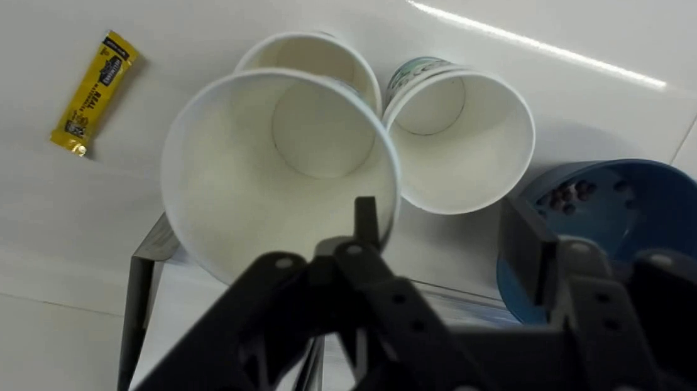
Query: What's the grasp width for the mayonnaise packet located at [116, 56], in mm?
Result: 25 mm.
